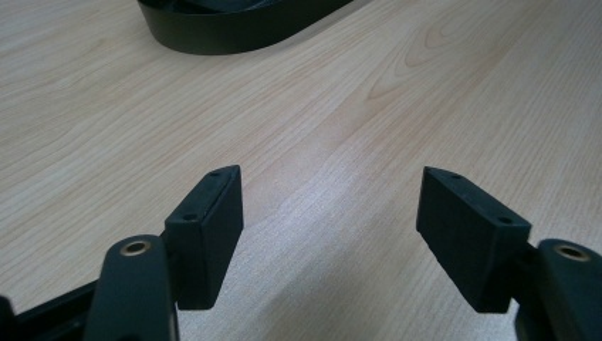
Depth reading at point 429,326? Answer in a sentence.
The depth is 11.3 cm.
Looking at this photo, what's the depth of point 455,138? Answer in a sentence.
Its depth is about 17.0 cm.
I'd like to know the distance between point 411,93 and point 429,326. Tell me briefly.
About 13.8 cm apart.
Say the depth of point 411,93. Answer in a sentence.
Point 411,93 sits about 19.7 cm away.
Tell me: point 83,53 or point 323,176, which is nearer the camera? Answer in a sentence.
Point 323,176 is in front.
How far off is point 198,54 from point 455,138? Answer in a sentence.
The distance is about 19.3 cm.
